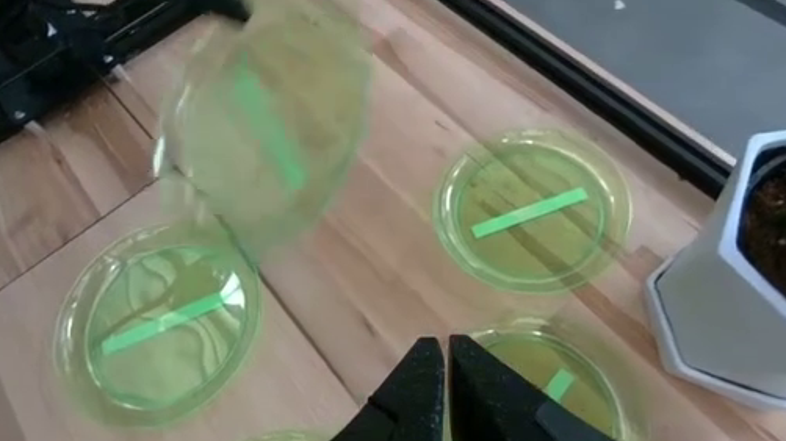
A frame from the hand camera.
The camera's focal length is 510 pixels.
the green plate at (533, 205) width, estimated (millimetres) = 160
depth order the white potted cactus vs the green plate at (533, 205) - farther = green plate
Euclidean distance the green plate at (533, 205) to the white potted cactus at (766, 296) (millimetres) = 214
